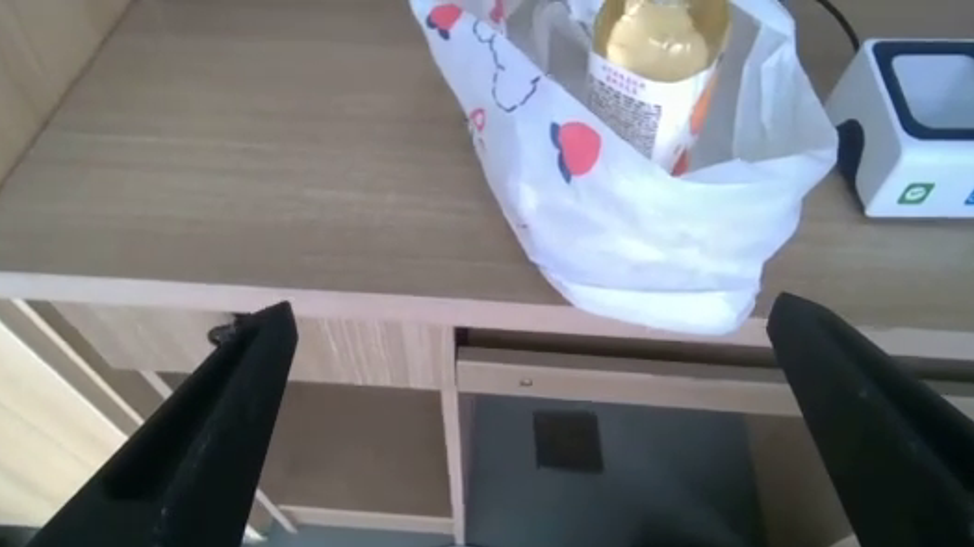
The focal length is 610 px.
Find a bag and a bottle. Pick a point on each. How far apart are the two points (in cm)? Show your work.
Bag: pixel (652, 243), depth ≈ 30.6 cm
Bottle: pixel (661, 38), depth ≈ 28.2 cm
Offset in the image plane ≈ 9.4 cm
Depth offset = 30.6 - 28.2 = 2.4 cm
Total distance = √(offset in the image plane² + depth offset²) = √(9.4² + 2.4²) = 9.7 cm
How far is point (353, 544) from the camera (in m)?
0.982
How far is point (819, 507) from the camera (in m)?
0.830
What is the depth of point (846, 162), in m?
0.424
